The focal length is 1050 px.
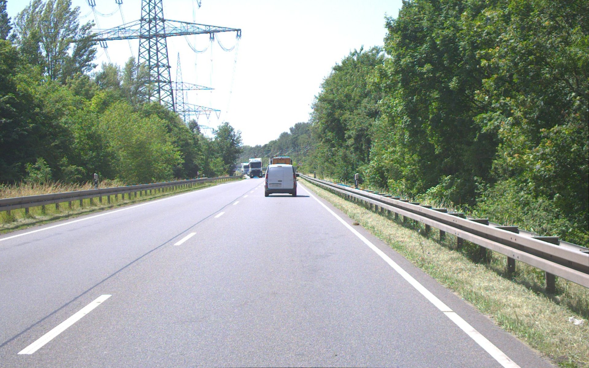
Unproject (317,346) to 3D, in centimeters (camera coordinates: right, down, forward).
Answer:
(21, 140, 890)

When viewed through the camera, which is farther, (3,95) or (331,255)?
(3,95)

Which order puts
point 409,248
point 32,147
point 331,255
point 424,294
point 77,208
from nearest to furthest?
point 424,294
point 331,255
point 409,248
point 77,208
point 32,147

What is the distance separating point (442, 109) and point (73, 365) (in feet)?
129

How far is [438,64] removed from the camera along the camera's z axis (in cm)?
3939

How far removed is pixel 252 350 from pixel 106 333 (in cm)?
163

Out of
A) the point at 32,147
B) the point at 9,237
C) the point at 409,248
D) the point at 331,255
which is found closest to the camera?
the point at 331,255

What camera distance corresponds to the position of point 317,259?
56.5ft

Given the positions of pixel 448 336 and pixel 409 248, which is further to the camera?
pixel 409 248

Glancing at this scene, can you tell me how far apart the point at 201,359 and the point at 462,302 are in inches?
176

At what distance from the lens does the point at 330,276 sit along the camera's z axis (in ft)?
47.9

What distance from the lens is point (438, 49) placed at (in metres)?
39.8

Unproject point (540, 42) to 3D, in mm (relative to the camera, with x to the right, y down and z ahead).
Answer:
(5860, -3225, 24809)

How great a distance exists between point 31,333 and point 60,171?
136ft

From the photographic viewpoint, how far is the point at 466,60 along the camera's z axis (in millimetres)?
38882

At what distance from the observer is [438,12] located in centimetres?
3900

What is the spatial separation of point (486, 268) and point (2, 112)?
41.0 metres

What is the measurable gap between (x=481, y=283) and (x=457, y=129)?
30.7m

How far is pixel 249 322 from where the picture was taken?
10357 mm

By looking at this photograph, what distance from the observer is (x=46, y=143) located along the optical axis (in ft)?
177

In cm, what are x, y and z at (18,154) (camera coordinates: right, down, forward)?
(-1357, -126, 5200)

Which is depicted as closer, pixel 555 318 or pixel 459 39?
pixel 555 318

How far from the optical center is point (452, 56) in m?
39.3
